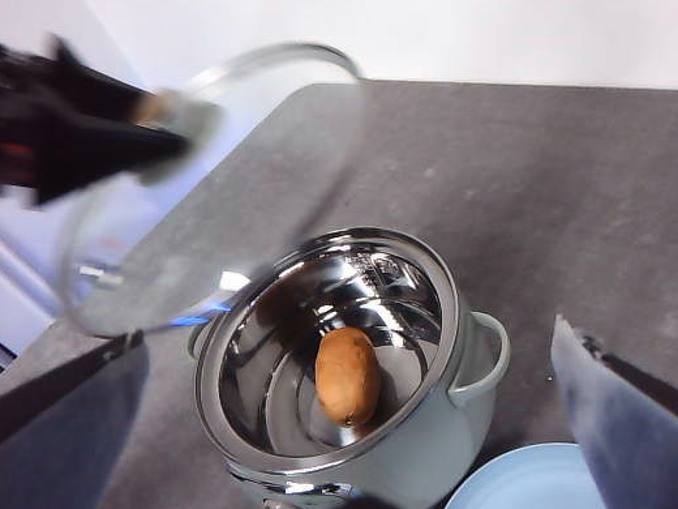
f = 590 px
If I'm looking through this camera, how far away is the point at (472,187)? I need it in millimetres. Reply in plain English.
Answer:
The distance from the camera to the point at (472,187) is 745mm.
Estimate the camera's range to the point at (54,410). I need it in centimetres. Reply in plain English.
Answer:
In camera coordinates, the point at (54,410) has a depth of 9.5cm.
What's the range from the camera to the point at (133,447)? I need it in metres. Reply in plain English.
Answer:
In camera coordinates, the point at (133,447) has a depth of 0.685m.
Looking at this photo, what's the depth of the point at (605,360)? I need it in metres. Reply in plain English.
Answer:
The distance between the lens and the point at (605,360) is 0.114m.
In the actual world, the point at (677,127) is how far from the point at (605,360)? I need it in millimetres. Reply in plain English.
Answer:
The real-world distance between the point at (677,127) and the point at (605,360) is approximately 673mm.
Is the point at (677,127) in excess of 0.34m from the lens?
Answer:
Yep
